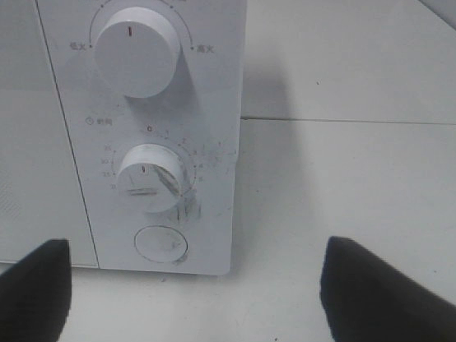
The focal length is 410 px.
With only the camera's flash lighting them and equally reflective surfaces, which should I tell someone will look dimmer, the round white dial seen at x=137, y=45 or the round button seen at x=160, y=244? the round button
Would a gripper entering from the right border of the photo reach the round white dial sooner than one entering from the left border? no
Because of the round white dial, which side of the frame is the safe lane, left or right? right
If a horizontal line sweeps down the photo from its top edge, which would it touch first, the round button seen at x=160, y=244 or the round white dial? the round white dial
